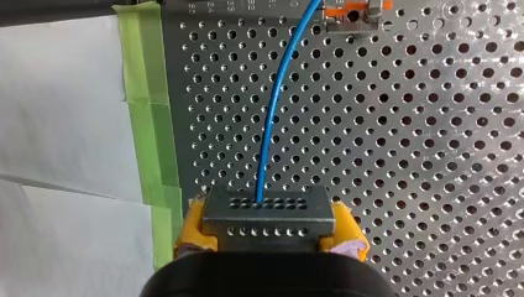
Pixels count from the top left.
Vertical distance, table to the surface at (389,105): 0.0 cm.
